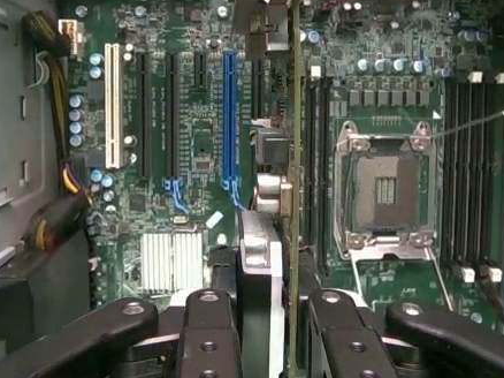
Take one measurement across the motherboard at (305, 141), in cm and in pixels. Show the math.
Real span: about 31.8 cm
Endpoints: (69, 135), (502, 147)
Span in pixels = sqrt((502 - 69)^2 + (147 - 135)^2) = 433 px
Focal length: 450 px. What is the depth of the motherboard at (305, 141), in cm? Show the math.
Distance from the camera = focal length * real span / span in pixels = 450 * 31.8 / 433 = 33.0 cm
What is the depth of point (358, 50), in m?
0.33
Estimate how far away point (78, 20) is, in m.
0.32
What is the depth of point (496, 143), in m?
0.34
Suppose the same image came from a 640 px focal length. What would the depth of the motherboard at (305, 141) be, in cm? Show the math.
Distance from the camera = focal length * real span / span in pixels = 640 * 31.8 / 433 = 47.0 cm
